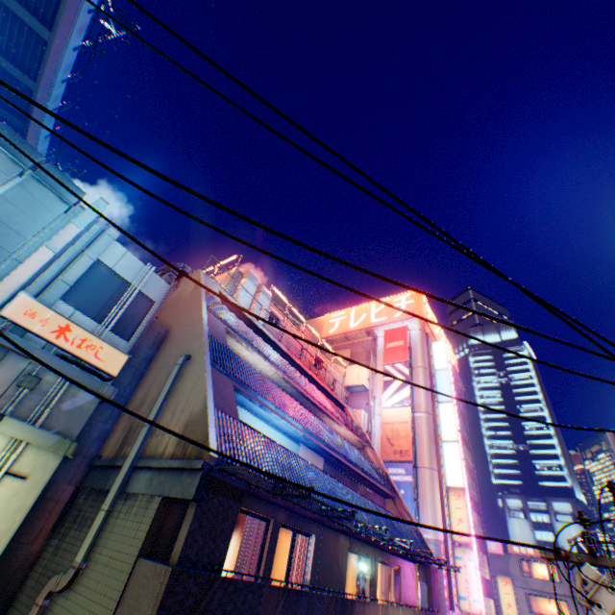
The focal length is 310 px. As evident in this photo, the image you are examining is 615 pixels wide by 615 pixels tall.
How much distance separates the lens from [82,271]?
834 centimetres

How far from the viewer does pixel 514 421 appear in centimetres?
6844

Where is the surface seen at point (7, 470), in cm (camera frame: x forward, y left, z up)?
(634, 619, -336)

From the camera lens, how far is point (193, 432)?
314 inches

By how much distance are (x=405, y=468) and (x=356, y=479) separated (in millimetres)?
7536

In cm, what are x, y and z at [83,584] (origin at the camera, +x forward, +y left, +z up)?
(677, 494, -611)

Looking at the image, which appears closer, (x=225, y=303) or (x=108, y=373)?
(x=108, y=373)

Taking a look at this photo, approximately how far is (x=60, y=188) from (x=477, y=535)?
37.4 ft

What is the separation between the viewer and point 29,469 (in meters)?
6.69

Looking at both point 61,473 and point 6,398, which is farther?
point 61,473

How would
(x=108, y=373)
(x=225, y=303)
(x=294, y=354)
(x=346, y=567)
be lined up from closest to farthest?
1. (x=108, y=373)
2. (x=346, y=567)
3. (x=225, y=303)
4. (x=294, y=354)

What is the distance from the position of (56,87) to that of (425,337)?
35551 millimetres

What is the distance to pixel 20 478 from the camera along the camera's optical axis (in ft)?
21.5

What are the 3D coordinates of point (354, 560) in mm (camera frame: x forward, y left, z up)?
(14055, -2130, -11573)

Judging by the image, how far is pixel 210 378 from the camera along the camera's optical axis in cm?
950

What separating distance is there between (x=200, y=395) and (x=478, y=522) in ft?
116

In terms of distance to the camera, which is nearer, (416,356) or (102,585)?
(102,585)

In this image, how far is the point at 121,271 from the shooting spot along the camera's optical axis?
9.45m

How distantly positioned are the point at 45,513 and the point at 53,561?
1.33 metres

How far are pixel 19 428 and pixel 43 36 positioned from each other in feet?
69.1

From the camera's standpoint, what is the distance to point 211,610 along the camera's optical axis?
627 centimetres

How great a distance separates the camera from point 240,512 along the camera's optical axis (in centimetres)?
949

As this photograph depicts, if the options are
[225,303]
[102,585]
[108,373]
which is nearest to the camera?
[102,585]
